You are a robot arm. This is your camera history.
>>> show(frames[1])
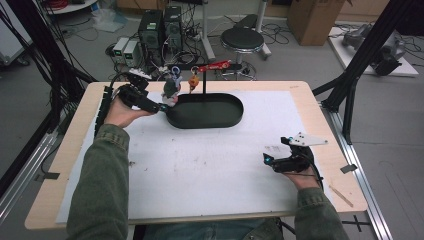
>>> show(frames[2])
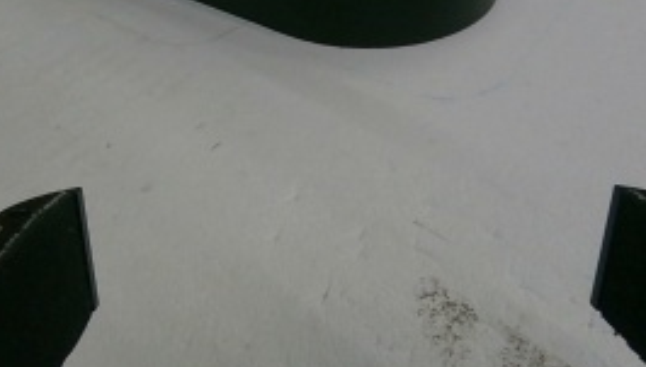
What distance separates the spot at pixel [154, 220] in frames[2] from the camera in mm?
182 millimetres
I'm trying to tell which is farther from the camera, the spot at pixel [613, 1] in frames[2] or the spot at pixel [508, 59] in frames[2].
the spot at pixel [613, 1] in frames[2]
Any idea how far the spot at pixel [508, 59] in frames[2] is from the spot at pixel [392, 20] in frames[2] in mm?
58 millimetres
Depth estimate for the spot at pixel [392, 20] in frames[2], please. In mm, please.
250 millimetres
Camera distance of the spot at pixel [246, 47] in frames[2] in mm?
260 millimetres
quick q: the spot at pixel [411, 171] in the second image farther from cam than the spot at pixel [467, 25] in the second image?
no
